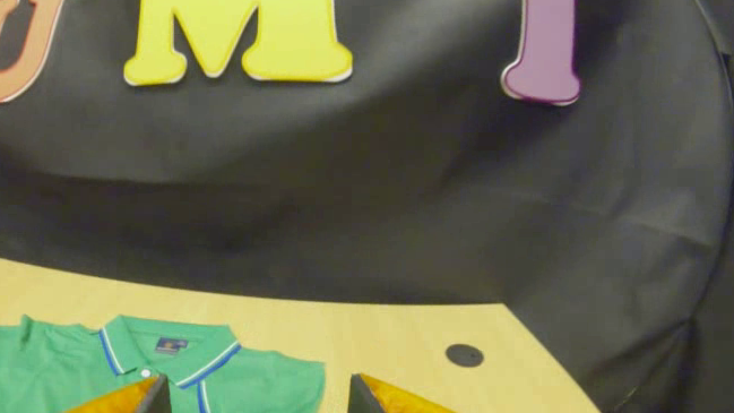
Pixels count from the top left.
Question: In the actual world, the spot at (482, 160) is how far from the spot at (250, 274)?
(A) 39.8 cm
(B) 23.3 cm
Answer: (A) 39.8 cm

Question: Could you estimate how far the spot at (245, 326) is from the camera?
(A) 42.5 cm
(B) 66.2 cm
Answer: (A) 42.5 cm

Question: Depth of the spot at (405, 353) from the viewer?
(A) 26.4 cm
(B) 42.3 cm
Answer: (B) 42.3 cm

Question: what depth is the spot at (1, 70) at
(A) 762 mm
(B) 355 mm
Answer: (B) 355 mm

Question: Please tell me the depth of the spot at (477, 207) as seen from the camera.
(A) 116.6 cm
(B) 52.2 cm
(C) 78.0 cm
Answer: (B) 52.2 cm

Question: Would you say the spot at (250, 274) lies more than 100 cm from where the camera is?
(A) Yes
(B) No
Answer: (B) No

